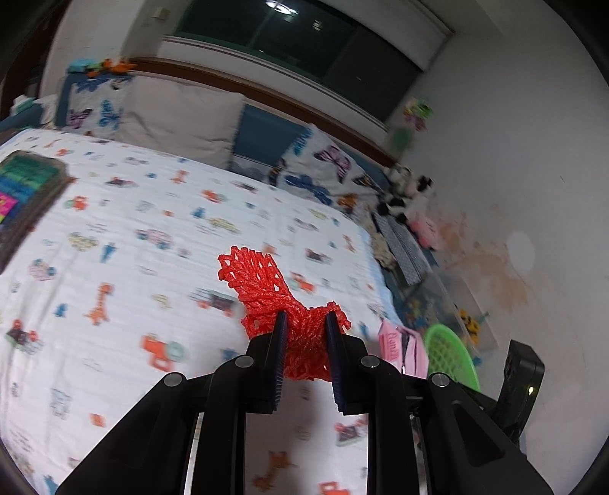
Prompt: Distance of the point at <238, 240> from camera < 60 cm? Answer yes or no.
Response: yes

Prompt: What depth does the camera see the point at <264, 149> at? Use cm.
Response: about 107.3 cm

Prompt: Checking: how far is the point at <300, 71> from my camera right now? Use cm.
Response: about 142.5 cm

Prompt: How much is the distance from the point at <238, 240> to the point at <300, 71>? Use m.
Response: about 1.827 m

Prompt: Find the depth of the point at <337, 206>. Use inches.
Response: about 44.7 in

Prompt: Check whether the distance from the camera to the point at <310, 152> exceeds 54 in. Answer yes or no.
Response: no

